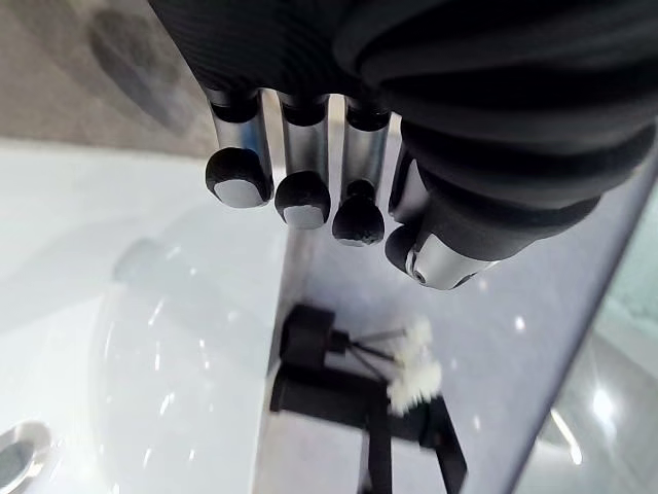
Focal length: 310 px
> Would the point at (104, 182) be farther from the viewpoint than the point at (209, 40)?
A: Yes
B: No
A: Yes
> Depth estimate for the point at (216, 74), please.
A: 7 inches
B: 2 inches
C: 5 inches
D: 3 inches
D: 3 inches
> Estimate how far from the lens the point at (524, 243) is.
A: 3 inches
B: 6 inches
A: 3 inches
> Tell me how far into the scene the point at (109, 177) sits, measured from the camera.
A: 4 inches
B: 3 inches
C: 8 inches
C: 8 inches
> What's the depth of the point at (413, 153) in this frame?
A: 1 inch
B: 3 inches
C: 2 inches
B: 3 inches
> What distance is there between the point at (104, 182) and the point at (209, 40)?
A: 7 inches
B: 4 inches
A: 7 inches
